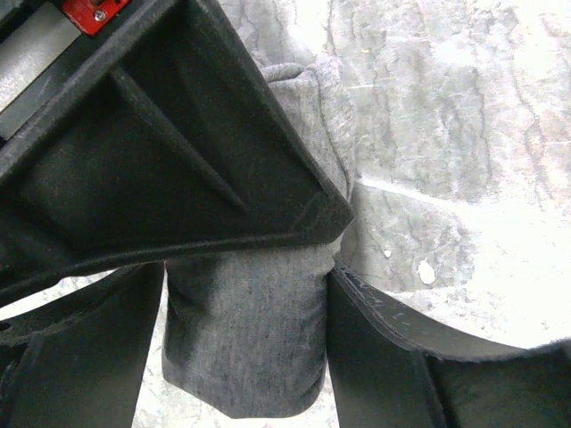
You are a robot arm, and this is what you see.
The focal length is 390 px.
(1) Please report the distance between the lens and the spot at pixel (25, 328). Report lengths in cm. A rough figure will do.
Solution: Depth: 7 centimeters.
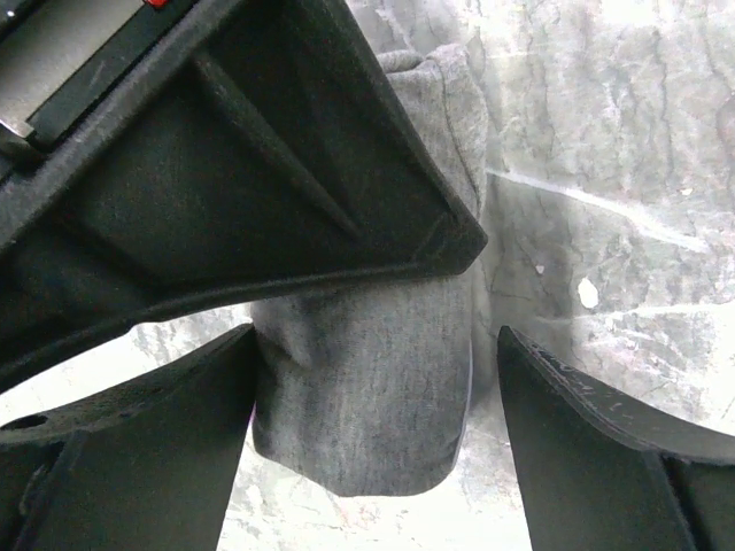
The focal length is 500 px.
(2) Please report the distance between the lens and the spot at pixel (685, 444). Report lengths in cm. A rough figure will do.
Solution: Depth: 6 centimeters.
